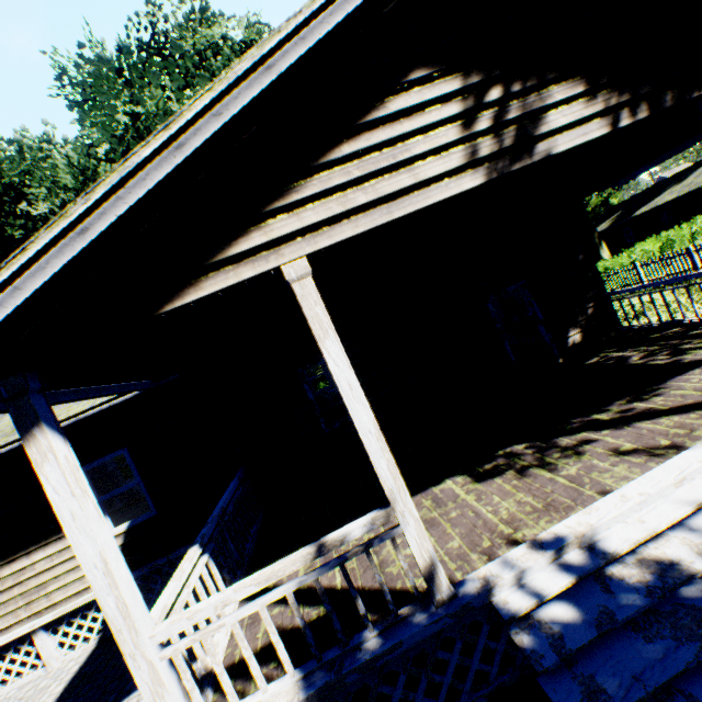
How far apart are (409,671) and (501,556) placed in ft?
4.45

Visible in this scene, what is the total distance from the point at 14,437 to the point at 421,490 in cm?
718

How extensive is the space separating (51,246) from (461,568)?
4559 millimetres

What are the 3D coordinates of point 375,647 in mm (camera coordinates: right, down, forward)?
(218, 2615, 3094)

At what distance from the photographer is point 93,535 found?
2881 millimetres

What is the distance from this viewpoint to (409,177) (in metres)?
3.33

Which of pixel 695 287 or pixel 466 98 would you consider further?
pixel 695 287

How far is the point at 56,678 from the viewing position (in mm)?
6844

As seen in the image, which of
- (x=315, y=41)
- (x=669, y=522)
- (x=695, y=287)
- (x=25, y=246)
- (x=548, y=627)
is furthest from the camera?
(x=695, y=287)

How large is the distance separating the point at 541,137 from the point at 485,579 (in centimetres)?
434

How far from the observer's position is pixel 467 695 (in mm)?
3350

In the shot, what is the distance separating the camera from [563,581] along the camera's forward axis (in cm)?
303

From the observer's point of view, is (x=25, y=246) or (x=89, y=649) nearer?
(x=25, y=246)

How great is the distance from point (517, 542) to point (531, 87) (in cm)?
466

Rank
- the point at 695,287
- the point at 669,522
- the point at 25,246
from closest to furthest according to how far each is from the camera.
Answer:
the point at 25,246
the point at 669,522
the point at 695,287

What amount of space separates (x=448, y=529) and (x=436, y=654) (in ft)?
4.35

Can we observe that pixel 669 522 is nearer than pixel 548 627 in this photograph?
No

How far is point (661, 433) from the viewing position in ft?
14.3

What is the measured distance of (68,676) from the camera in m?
6.73

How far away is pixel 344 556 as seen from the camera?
3191 millimetres

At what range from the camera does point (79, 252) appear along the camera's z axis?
8.09 feet

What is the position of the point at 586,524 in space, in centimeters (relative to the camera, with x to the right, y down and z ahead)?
(228, 168, 340)

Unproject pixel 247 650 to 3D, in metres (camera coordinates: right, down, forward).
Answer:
(-0.91, 2.62, 3.07)
